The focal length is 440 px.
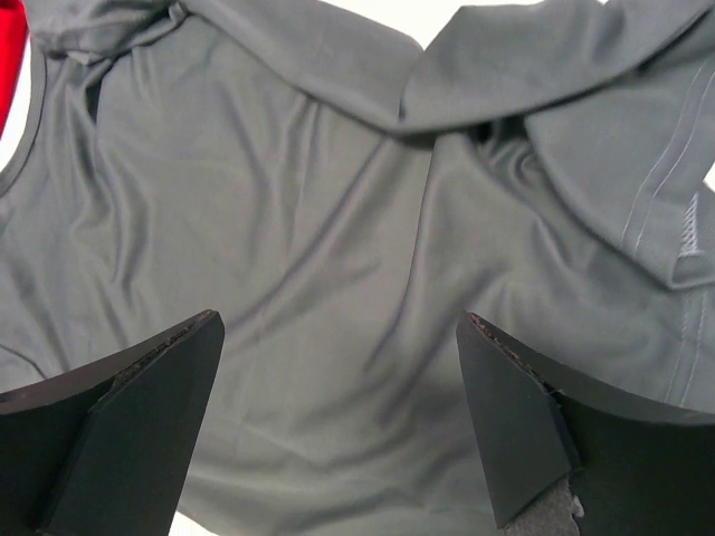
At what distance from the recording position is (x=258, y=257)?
0.290 metres

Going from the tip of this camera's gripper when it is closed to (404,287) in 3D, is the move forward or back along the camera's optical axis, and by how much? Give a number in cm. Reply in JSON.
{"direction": "forward", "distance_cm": 9.9}

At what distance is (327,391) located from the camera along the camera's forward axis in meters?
0.270

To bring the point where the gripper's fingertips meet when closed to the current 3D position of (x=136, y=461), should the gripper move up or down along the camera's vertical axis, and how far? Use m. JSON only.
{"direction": "down", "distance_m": 0.024}

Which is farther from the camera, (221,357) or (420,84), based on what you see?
(221,357)

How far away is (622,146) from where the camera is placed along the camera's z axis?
0.665 ft

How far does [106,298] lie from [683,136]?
0.393 metres

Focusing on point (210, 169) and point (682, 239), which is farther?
point (210, 169)

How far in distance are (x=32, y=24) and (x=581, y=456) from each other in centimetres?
51.0

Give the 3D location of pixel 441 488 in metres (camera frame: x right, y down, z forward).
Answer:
(0.047, 0.119, 0.242)

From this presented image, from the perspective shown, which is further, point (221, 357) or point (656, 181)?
point (221, 357)

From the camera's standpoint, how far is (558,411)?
7.8 centimetres

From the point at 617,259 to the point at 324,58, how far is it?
199 millimetres

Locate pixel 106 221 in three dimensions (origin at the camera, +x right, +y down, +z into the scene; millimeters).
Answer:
(-204, -43, 352)

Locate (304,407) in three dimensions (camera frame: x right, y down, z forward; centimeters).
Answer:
(-3.4, 8.4, 27.7)

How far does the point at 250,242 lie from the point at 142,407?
0.205 m

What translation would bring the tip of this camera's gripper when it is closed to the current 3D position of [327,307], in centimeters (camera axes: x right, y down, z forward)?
(-1.2, 0.4, 12.0)

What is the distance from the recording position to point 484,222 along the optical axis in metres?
0.229

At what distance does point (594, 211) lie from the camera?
0.683 feet

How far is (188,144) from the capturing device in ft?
1.029

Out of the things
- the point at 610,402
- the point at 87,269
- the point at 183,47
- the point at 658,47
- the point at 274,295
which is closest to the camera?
the point at 610,402

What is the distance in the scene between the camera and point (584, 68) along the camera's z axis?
208 mm

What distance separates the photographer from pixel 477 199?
23.0 cm

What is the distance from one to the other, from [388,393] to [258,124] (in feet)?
0.626

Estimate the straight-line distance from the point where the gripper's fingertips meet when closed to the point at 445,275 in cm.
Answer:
10.5

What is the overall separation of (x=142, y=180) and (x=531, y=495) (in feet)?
1.107

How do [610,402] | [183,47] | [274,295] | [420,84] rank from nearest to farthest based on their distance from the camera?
[610,402]
[420,84]
[274,295]
[183,47]
